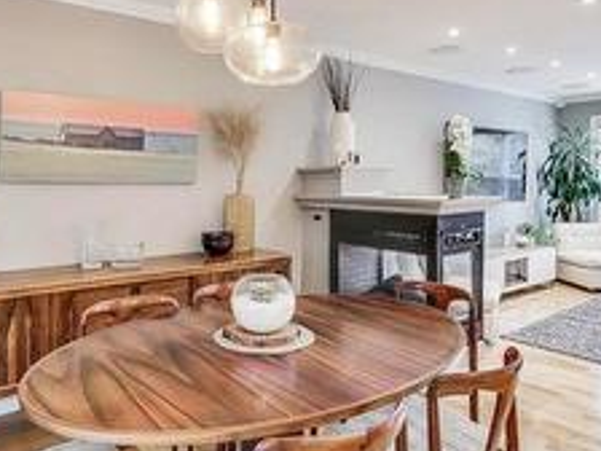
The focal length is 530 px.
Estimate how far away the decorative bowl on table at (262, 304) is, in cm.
179.2
